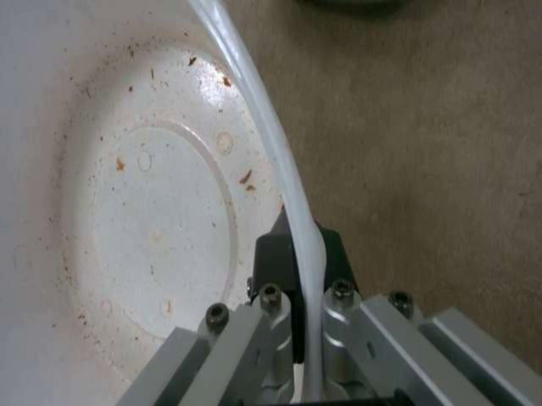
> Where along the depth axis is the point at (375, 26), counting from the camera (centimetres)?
approximately 63.2 cm
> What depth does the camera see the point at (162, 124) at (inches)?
approximately 7.1 in
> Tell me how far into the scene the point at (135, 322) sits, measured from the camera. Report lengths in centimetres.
approximately 19.9 cm
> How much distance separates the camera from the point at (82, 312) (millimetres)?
approximately 202 mm
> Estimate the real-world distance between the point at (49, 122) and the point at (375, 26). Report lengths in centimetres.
approximately 65.4 cm
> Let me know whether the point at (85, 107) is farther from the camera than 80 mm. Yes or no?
yes
